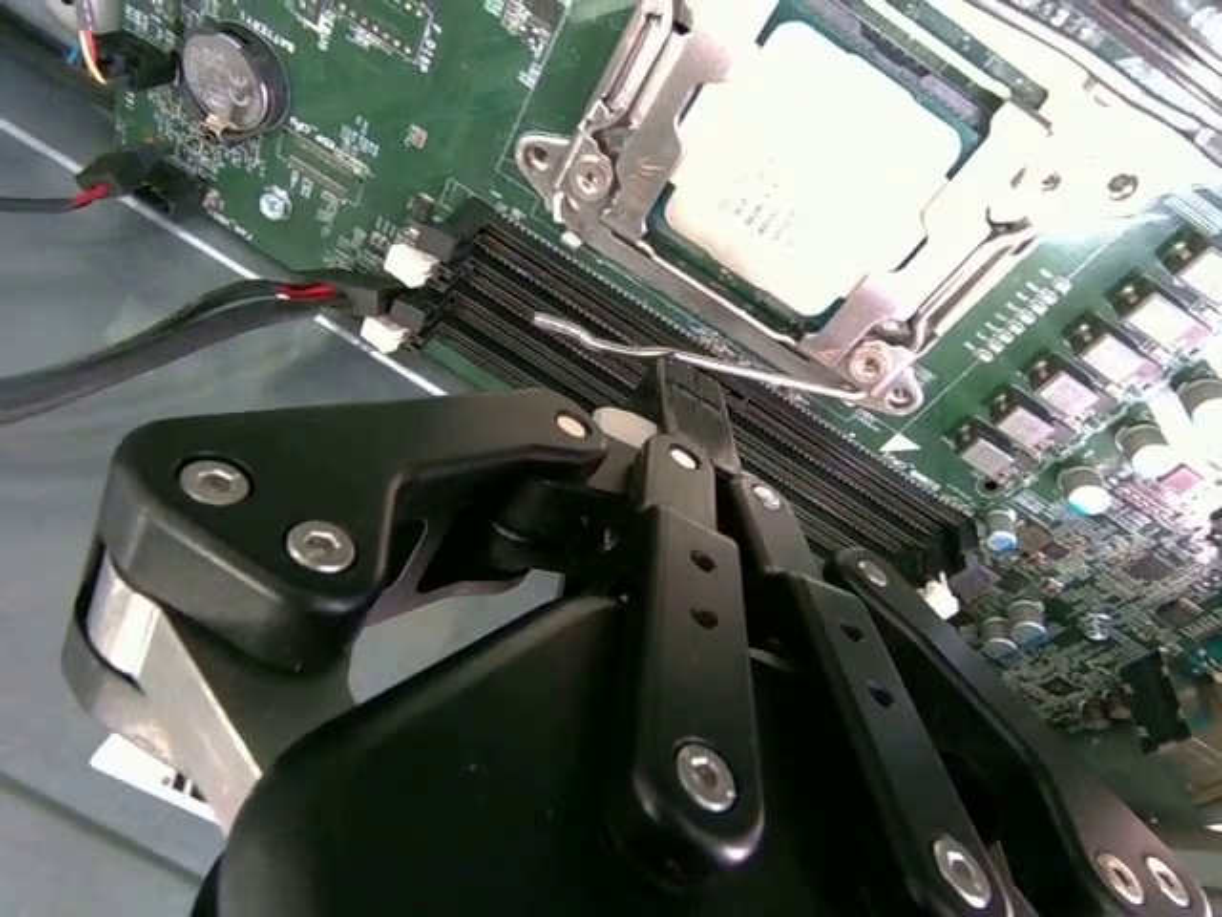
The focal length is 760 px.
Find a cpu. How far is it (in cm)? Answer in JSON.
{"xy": [821, 134], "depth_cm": 13.3}
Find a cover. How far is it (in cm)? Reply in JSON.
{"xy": [841, 316], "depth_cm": 15.2}
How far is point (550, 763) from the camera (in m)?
0.07
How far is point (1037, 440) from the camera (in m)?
0.16
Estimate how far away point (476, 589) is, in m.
0.11
